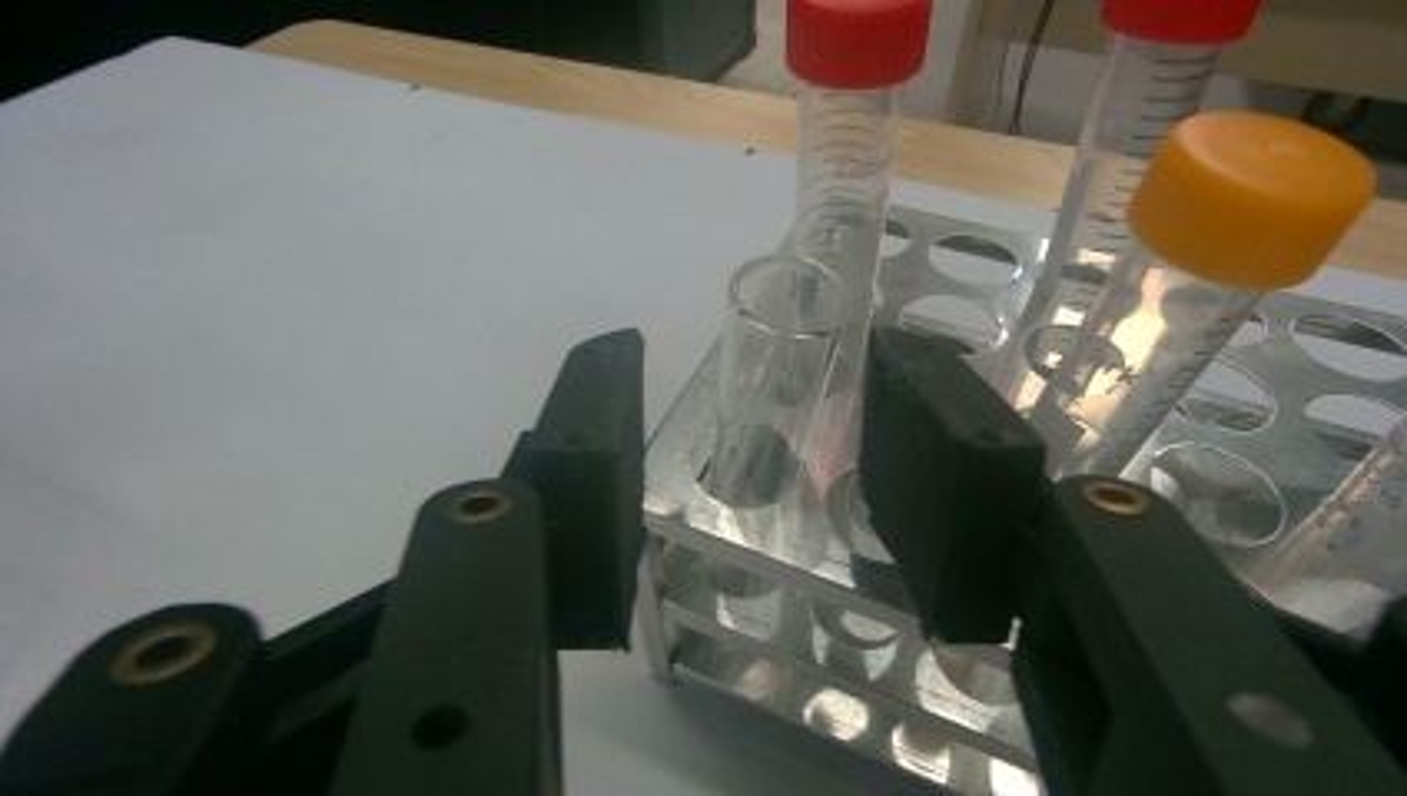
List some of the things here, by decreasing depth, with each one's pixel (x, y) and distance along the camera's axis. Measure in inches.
1. metal test tube rack: [990, 734]; 5.0 in
2. clear glass test tube: [1163, 54]; 4.3 in
3. clear glass test tube: [1345, 562]; 3.9 in
4. clear glass test tube: [1236, 207]; 3.0 in
5. orange-capped plastic tube: [1249, 200]; 3.0 in

